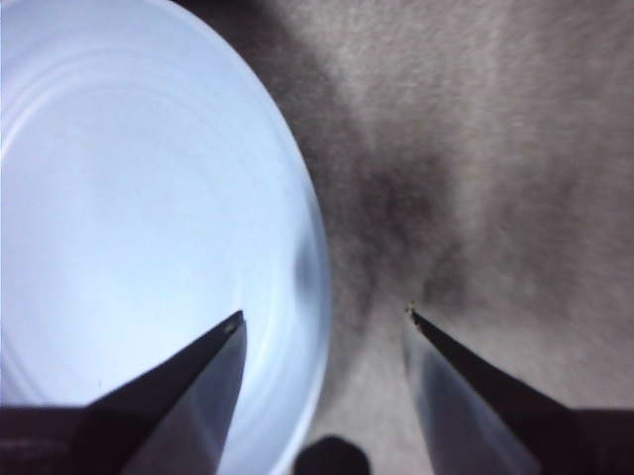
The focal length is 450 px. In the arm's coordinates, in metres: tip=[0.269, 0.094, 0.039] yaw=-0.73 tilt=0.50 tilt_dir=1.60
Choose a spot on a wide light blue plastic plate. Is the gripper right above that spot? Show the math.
Wide light blue plastic plate: at (128, 197)
Going straight down, the gripper lands at: (357, 322)
Gap right in the image ≈ -0.088 m
Gap up in the image ≈ 0.043 m
Image right, in the arm's axes = (cos(yaw), sin(yaw)) = (cos(-0.73), sin(-0.73)) = (0.745, -0.667)
Image up, in the arm's axes = (-sin(yaw), cos(yaw)) = (0.667, 0.745)
Move = gap right * image right + gap up * image up = -0.088 * (0.745, -0.667) + 0.043 * (0.667, 0.745) = (-0.037, 0.091) m
Target = tip + move = (0.269, 0.094) + (-0.037, 0.091) = (0.232, 0.185) m
Length of the move = sqrt((-0.037)^2 + 0.091^2) = 0.098 m
Lined up (within 0.02 m)? 0.098 >= 0.02, so no
